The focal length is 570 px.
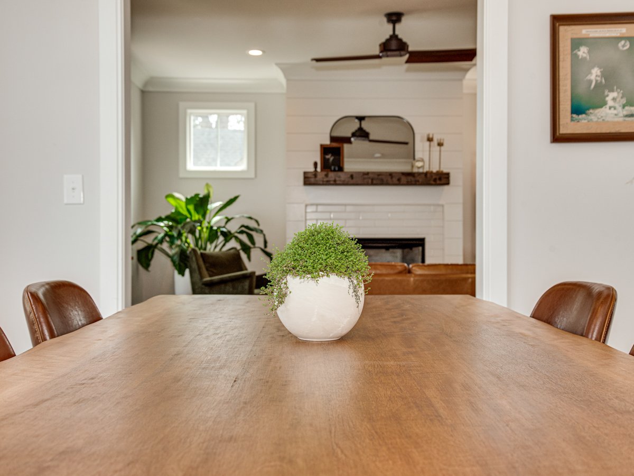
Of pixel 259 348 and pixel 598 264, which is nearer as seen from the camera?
pixel 259 348

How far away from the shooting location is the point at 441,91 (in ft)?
21.0

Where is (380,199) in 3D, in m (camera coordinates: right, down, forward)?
(0.72, -0.43, 6.36)

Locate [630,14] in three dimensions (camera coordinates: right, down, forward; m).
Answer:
(1.25, -0.89, 2.26)

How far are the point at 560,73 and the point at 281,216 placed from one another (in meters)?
5.01

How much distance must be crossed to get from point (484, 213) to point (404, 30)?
10.9 feet

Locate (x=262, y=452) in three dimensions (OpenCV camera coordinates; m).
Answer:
(-0.05, 0.21, 0.56)

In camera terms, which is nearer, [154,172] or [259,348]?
[259,348]

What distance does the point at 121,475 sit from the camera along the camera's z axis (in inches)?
20.0

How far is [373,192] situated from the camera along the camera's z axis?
20.9ft

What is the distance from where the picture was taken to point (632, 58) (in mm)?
2266

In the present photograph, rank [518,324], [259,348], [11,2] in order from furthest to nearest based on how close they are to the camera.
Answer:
[11,2]
[518,324]
[259,348]

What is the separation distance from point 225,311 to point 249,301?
199 mm

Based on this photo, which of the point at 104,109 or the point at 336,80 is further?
the point at 336,80

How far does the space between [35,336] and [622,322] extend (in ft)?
7.00

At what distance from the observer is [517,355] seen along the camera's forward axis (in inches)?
39.4

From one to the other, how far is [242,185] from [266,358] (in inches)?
244

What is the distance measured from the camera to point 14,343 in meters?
2.31

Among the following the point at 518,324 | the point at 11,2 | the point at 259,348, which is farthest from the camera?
the point at 11,2

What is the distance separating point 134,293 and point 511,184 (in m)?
5.39

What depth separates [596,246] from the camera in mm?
2303

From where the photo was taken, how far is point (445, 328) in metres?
1.28

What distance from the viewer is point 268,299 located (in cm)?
119
